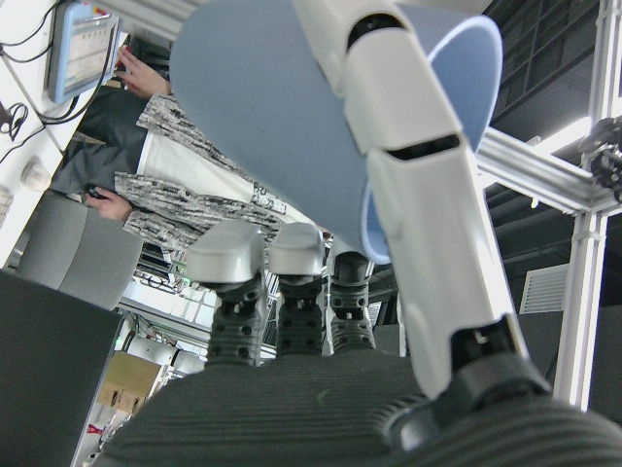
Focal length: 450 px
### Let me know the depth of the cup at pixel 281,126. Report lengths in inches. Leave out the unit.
5.6

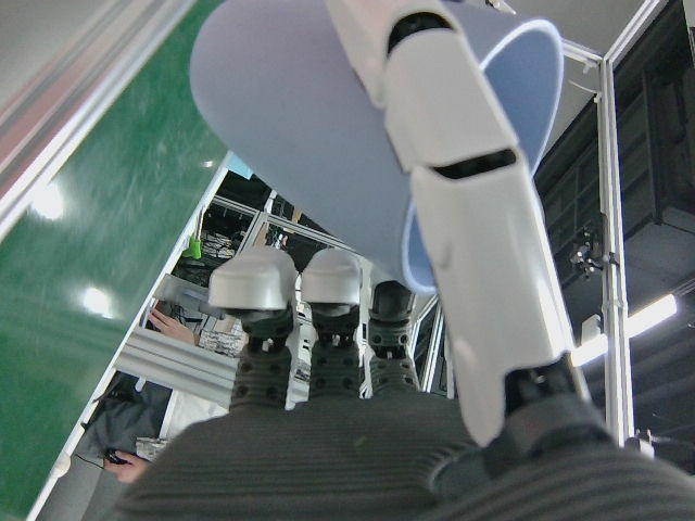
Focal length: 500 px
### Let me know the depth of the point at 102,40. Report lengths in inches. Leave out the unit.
13.4

